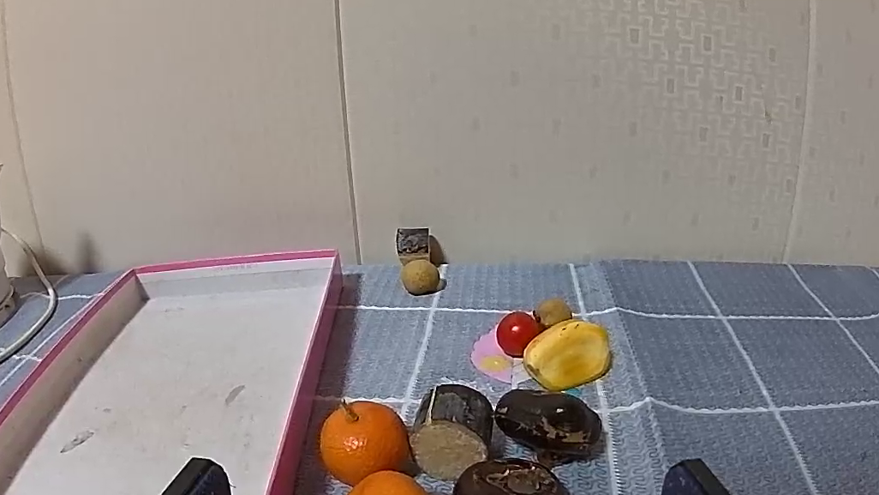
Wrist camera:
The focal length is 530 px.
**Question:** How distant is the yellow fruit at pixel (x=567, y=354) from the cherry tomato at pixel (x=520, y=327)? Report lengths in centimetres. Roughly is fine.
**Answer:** Close to 4 centimetres.

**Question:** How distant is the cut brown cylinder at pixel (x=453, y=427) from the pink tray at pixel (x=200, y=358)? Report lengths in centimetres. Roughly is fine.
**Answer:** Close to 20 centimetres.

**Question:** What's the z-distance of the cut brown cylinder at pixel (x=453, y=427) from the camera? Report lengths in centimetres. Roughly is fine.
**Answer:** About 22 centimetres from the camera.

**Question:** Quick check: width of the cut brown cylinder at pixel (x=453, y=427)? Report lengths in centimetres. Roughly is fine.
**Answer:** Close to 3 centimetres.

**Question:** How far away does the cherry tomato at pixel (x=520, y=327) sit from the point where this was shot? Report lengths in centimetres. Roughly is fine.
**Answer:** Depth: 31 centimetres.

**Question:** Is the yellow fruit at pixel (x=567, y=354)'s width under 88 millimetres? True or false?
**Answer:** True

